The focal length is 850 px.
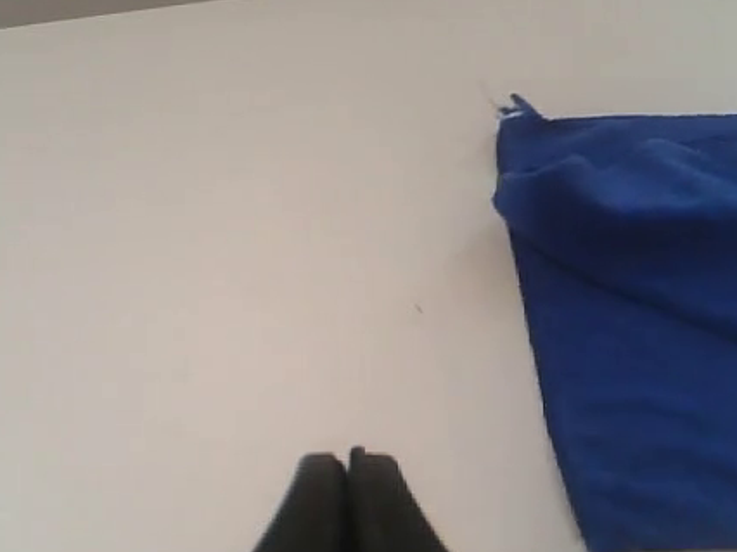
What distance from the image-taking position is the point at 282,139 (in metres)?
0.542

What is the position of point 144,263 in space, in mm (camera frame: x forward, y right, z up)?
(464, -123, 7)

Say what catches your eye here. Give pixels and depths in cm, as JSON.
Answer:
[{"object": "towel", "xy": [718, 310], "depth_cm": 42.7}]

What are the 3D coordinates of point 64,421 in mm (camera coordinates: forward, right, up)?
(390, -141, -67)

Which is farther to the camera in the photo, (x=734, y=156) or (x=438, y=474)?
(x=734, y=156)

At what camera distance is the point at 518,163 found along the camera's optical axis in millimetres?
513

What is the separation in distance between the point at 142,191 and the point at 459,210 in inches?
7.43

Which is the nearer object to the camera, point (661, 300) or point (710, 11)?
point (661, 300)

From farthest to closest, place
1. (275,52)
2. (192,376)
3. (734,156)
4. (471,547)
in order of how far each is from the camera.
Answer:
(275,52) → (734,156) → (192,376) → (471,547)

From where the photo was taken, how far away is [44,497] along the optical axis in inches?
14.26

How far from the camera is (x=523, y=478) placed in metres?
0.369

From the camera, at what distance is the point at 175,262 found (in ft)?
1.524

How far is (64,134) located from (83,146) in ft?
0.066

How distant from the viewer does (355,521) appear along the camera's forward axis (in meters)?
0.094

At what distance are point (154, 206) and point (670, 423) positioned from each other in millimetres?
302

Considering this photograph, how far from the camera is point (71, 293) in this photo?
0.448 m

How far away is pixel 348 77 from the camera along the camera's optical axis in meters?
0.589

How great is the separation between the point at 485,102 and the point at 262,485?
310 millimetres
